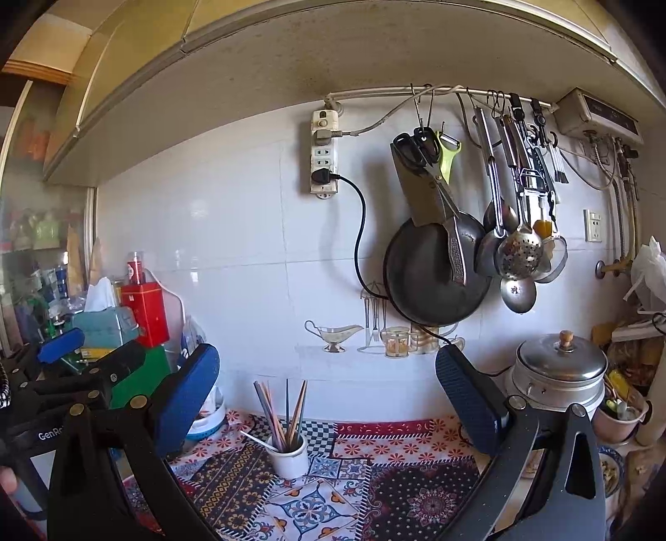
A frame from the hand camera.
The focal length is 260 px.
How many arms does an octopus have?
An octopus has eight arms.
Please report the distance between the lens and point x=426, y=184. In centimetres, please.
42.0
Between the pan at pixel x=433, y=275 and the skimmer at pixel x=520, y=250, what's the distance (centimetres)?
18.6
Depth reading at the pan at pixel x=433, y=275 (centimetres)?
44.4
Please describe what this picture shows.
A kitchen counter with a patterned cloth, a white cup of sticks, a lidded pot and utensils hanging on a tiled wall, with two black and blue gripper jaws in front.
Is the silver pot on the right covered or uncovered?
Covered with a lid
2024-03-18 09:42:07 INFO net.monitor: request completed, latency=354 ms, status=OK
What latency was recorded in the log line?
The recorded latency was 354 ms.
Is the skimmer at pixel x=520, y=250 less than 18 centimeters away from where the picture was taken? (Y/N)
N
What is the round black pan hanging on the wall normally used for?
Frying food
